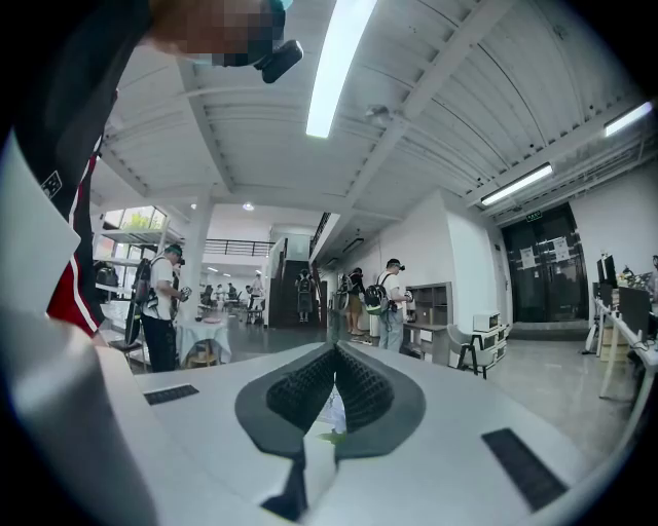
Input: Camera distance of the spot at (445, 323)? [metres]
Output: Approx. 1.839m
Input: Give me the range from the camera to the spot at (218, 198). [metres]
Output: Approx. 2.249m
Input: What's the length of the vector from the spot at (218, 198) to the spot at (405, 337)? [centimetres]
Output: Approx. 422.7cm
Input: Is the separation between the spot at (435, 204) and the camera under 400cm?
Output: Yes
